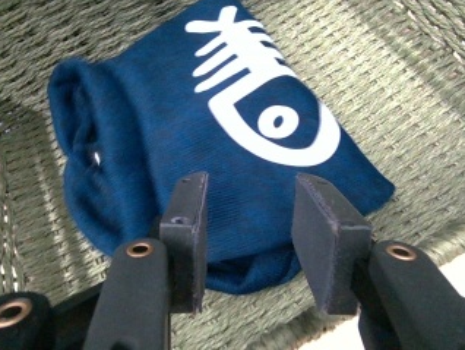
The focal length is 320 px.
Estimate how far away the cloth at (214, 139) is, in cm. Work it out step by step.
Physical size ~ 16.4 cm
Edge pixels: (91, 241), (295, 74)
Apparent size = sqrt((295 - 91)**2 + (241 - 74)**2) = 264 px
Depth = focal length * physical size / apparent size = 320 * 16.4 / 264 = 19.9 cm
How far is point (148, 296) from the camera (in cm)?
5.6
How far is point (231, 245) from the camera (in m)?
0.172
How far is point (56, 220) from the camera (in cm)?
24.8
